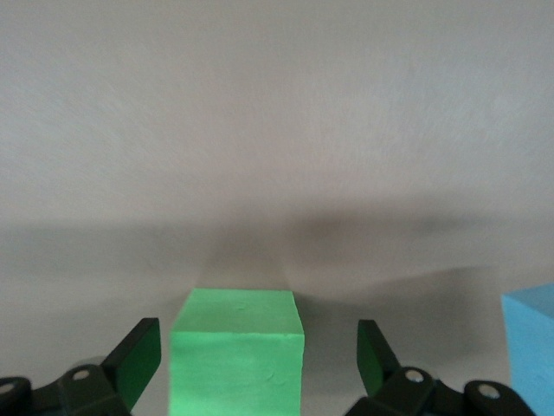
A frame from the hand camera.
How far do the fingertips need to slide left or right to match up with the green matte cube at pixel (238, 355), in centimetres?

left: 0.7 cm

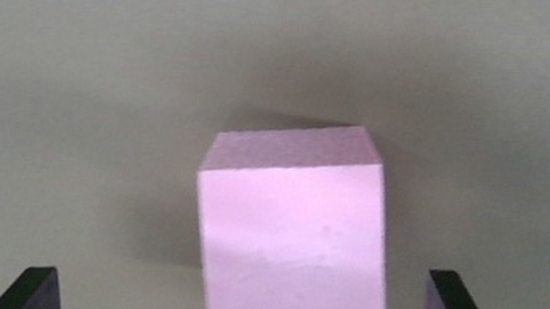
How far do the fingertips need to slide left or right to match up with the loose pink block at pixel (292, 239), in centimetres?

right: 1.4 cm

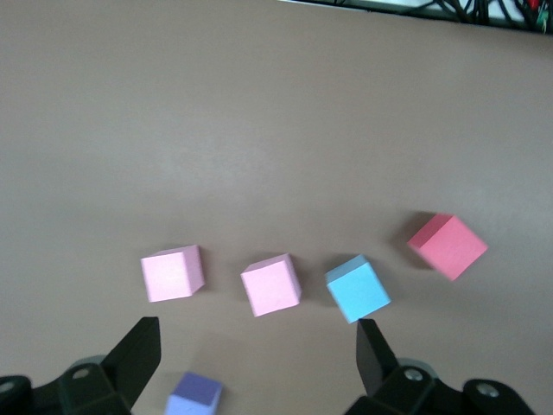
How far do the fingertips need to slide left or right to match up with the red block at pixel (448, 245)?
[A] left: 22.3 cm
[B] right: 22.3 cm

B

